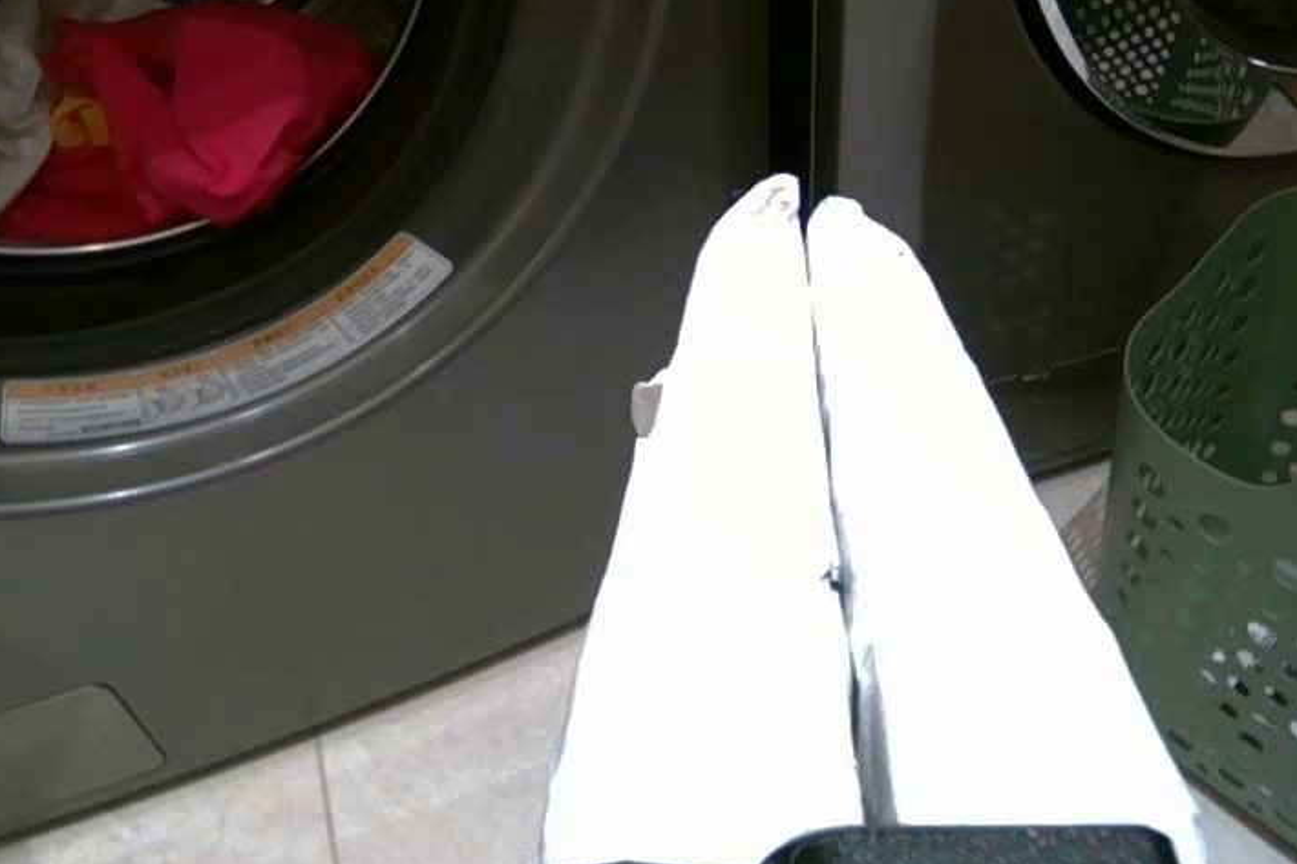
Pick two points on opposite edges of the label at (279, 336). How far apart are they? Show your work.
Physical size ≈ 23.8 cm
Endpoints: (3, 440), (447, 273)
Size in pixels = √((447 - 3)² + (440 - 273)²) = 474 px
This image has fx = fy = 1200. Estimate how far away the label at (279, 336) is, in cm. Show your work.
Distance = focal length × physical size / size in pixels = 1200 × 23.8 / 474 = 60.3 cm
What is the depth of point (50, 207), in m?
0.692
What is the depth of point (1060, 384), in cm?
86.8
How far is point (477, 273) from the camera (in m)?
0.647
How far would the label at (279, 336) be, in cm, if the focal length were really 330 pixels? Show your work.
Distance = focal length × physical size / size in pixels = 330 × 23.8 / 474 = 16.6 cm
